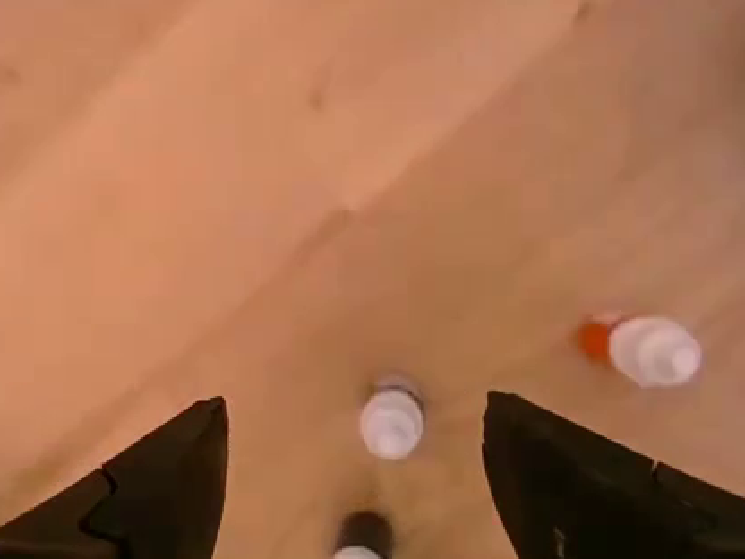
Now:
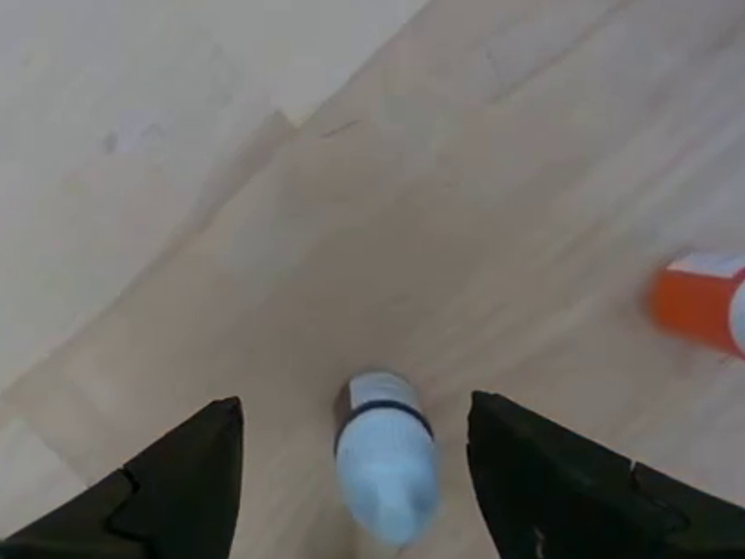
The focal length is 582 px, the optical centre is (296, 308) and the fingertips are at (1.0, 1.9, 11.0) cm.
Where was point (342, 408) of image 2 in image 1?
[370, 392]
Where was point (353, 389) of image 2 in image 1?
[378, 379]
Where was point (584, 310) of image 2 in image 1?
[537, 341]
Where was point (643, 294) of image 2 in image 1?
[576, 334]
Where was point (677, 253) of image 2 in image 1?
[599, 307]
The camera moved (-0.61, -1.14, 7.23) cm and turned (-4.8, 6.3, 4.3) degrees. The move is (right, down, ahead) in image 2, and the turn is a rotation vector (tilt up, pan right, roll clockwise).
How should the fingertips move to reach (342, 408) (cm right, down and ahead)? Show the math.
In image 1: (370, 392)
Lens distortion: small
Corrected for the turn = (370, 392) rotated by (4.8, -6.3, -4.3) degrees = (309, 339)
Parallax in y = 339 - 408 = -69 px
Pixels from centre = 339 - 308 = 31 px
Depth = (focal length * move down - pixels from centre * move ahead) / parallax = (582 * (-1.14) - 31 * 7.23) / (-69) = (-663.48 - 224.13) / (-69) = -887.61 / (-69) = 12.9 cm
Right of the camera = (x - centre x) * depth / focal length = (342 - 296) * 12.9 / 582 = 1.0 cm
Down from the camera = (y - centre y) * depth / focal length = (408 - 308) * 12.9 / 582 = 2.2 cm
From the fingertips = (right, down, depth) - fingertips = (1.0, 2.2, 12.9) - (1.0, 1.9, 11.0) = (0.0, 0.3, 1.9) cm
Between the fingers? no
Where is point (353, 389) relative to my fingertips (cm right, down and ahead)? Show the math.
In image 1: (378, 379)
Lens distortion: small
Corrected for the turn = (378, 379) rotated by (4.8, -6.3, -4.3) degrees = (316, 326)
Parallax in y = 326 - 389 = -63 px
Pixels from centre = 326 - 308 = 18 px
Depth = (focal length * move down - pixels from centre * move ahead) / parallax = (582 * (-1.14) - 18 * 7.23) / (-63) = (-663.48 - 130.14) / (-63) = -793.62 / (-63) = 12.6 cm
Right of the camera = (x - centre x) * depth / focal length = (353 - 296) * 12.6 / 582 = 1.2 cm
Down from the camera = (y - centre y) * depth / focal length = (389 - 308) * 12.6 / 582 = 1.8 cm
From the fingertips = (right, down, depth) - fingertips = (1.2, 1.8, 12.6) - (1.0, 1.9, 11.0) = (0.2, -0.1, 1.6) cm
Between the fingers? no
